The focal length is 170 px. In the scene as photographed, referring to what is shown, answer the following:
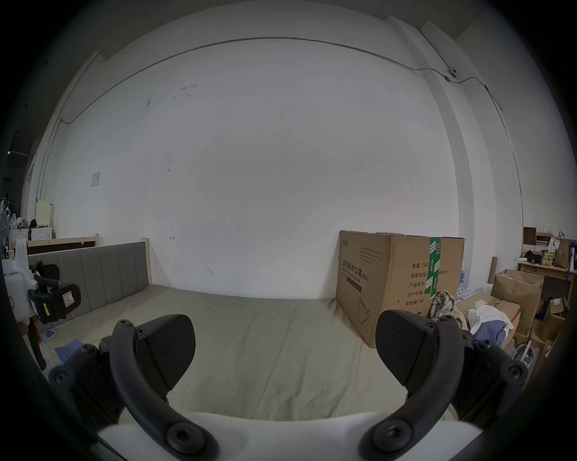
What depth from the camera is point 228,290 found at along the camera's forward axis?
3.749 ft

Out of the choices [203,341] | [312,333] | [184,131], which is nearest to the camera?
[203,341]

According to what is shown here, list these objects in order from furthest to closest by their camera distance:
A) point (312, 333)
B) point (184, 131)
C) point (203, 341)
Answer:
point (184, 131) > point (312, 333) > point (203, 341)

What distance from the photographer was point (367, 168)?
3.801 feet

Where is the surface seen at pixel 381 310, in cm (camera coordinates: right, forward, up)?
(37.0, 56.8, -31.5)

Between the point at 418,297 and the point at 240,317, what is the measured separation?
2.907ft

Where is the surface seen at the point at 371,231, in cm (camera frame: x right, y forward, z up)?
(61.3, 117.4, -0.1)

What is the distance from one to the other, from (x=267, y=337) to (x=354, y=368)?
1.308 ft

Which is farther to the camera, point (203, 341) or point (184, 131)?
point (184, 131)

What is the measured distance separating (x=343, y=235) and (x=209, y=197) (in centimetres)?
97.4

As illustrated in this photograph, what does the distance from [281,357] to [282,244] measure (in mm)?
732

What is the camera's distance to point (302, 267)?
116.2cm

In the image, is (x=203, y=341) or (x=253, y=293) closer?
(x=203, y=341)

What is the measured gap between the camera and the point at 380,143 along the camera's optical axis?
3.789 feet

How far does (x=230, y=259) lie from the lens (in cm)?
114.2

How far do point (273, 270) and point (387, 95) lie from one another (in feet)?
6.38

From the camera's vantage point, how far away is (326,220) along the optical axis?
116.2 centimetres

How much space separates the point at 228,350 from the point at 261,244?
71.3 cm

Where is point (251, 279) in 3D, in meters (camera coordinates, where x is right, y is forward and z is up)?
(-0.263, 1.147, -0.340)

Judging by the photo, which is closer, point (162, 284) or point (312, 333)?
point (312, 333)

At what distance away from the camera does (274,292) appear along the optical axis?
115.5cm

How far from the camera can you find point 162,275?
3.671ft

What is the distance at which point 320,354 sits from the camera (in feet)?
1.84
